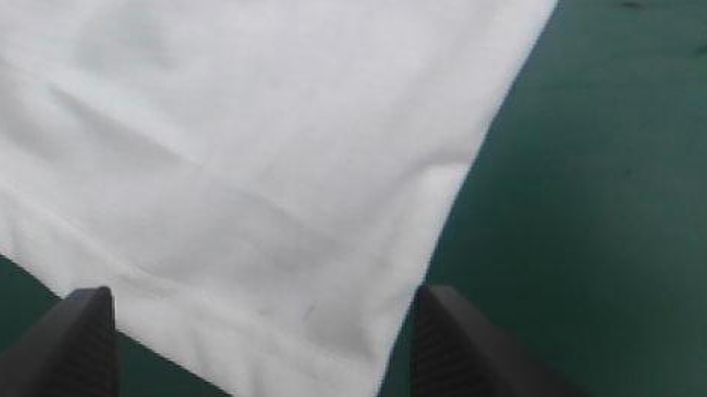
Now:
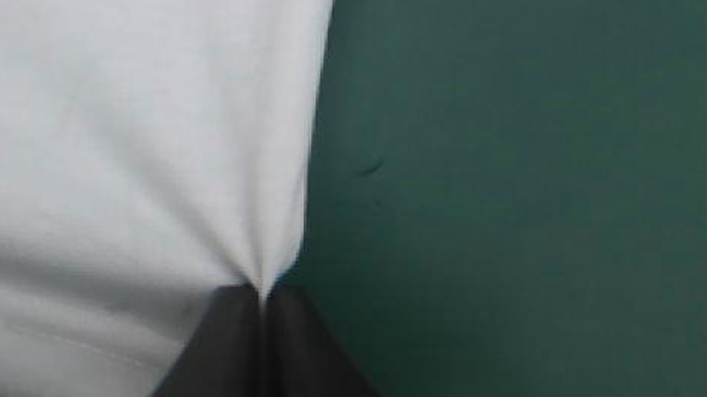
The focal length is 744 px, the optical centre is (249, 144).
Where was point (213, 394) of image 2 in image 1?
on the gripper
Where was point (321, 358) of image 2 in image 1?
on the gripper
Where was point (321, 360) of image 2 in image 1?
on the gripper
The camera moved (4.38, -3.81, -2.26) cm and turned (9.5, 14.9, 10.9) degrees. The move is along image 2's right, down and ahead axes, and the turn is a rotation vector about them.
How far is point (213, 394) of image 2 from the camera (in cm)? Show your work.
Same point in image 1: it moves with the camera, so can't triangulate
Estimated depth ≈ 8.6 cm
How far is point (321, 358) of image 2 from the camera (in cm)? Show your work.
Same point in image 1: it moves with the camera, so can't triangulate
Estimated depth ≈ 9.4 cm
